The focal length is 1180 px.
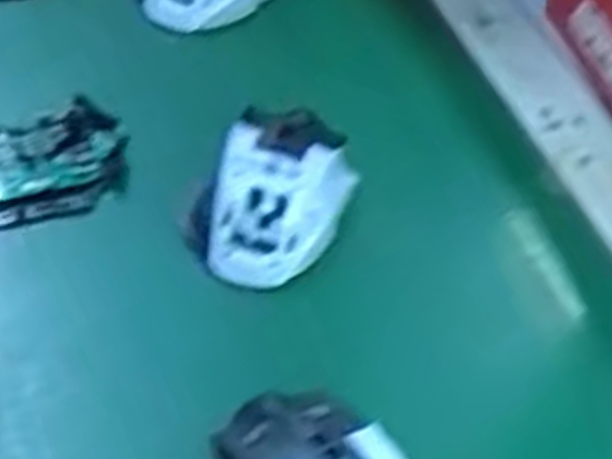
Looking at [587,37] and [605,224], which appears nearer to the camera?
[605,224]

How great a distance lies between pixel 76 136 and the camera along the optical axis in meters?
0.614

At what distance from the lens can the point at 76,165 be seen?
605mm

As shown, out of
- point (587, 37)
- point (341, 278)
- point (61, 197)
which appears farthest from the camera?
point (341, 278)

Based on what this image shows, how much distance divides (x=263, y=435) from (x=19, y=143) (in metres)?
0.220

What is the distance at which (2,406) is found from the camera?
1.650ft

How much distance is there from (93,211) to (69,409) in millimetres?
125

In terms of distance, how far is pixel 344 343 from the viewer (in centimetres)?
83.6

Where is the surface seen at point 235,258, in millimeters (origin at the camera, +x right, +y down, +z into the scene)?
(-34, 14, 562)

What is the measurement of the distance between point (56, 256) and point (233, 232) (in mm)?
88

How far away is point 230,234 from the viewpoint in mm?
567

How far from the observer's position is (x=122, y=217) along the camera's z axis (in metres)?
0.597

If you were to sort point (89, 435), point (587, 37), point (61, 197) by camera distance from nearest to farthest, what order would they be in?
point (89, 435)
point (61, 197)
point (587, 37)

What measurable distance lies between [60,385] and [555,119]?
32.2 cm

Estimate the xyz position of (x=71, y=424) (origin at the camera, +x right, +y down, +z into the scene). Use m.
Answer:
(-0.101, 0.083, 0.501)

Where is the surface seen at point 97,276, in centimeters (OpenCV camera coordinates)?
(-10.1, 2.3, 56.4)

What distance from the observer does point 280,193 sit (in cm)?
57.0

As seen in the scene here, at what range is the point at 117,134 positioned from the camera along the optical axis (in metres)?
0.618

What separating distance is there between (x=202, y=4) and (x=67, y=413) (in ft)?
0.952

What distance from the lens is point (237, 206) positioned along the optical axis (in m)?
0.565

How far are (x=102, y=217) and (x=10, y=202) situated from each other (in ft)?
0.154

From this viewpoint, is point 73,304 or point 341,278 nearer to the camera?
point 73,304

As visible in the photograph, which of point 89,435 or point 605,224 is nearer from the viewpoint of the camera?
point 89,435
